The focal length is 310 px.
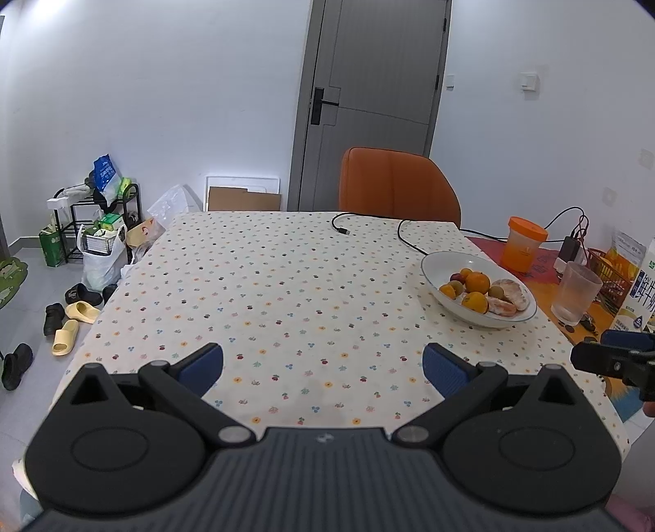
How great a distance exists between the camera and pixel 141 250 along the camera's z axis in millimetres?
1595

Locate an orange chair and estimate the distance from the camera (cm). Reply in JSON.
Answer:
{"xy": [397, 184], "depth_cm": 91.3}

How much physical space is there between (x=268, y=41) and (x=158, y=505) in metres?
1.95

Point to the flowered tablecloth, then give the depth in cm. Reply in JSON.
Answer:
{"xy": [286, 294], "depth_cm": 41.6}

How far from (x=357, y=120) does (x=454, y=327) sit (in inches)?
64.72

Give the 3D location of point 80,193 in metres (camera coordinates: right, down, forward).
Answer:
(-1.562, -0.501, 1.425)

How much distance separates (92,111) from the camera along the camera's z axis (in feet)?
4.36

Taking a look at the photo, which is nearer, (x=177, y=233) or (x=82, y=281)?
(x=177, y=233)

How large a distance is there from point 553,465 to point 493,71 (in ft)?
5.59

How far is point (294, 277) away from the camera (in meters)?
0.46

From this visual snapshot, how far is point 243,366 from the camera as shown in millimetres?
295

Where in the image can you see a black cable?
(342, 231)

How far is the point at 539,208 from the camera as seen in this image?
38.80 inches

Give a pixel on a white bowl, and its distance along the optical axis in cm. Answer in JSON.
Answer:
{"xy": [434, 266], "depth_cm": 49.4}

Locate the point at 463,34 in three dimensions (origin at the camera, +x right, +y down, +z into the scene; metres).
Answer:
(0.826, -1.436, 1.274)

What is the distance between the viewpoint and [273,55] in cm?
142.6

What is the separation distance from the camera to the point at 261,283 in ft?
1.42

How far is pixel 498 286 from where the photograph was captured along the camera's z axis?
45.4 cm

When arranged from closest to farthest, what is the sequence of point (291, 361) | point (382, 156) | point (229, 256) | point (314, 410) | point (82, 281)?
point (314, 410) < point (291, 361) < point (229, 256) < point (382, 156) < point (82, 281)

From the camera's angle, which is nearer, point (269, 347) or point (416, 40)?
point (269, 347)

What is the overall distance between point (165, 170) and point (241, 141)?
52.4cm
